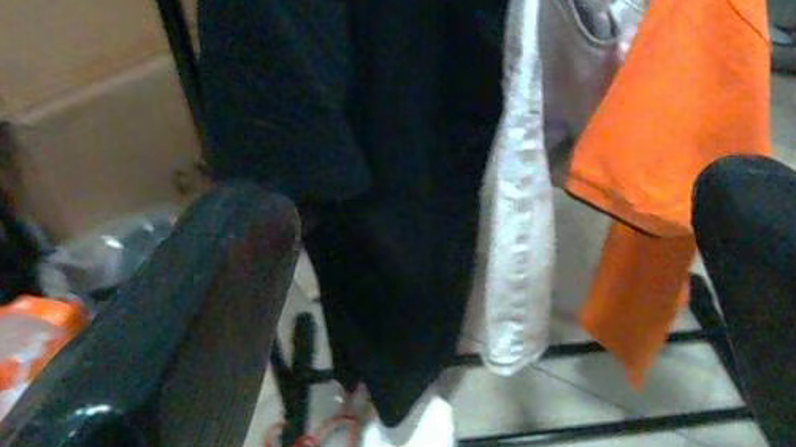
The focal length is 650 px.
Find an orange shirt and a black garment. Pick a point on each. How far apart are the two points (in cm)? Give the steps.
Orange shirt: pixel (688, 99), depth ~ 49.0 cm
Black garment: pixel (332, 78), depth ~ 47.0 cm
Offset across the image ~ 26.9 cm
Depth offset = 49.0 - 47.0 = 2.0 cm
Total distance = sqrt(offset across the image**2 + depth offset**2) = sqrt(26.9**2 + 2.0**2) = 27.0 cm
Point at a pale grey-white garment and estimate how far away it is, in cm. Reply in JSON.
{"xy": [576, 11], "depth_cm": 53.2}
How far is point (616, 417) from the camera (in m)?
0.88
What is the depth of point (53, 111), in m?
0.91
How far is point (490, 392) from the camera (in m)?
0.92
